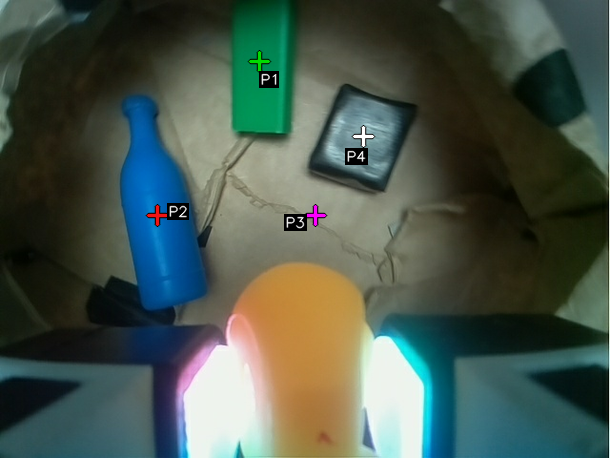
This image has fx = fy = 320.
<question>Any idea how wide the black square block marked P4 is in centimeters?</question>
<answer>about 3.9 cm</answer>
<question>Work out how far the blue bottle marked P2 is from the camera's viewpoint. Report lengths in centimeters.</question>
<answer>about 15.1 cm</answer>
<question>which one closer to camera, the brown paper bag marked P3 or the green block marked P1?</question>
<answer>the green block</answer>
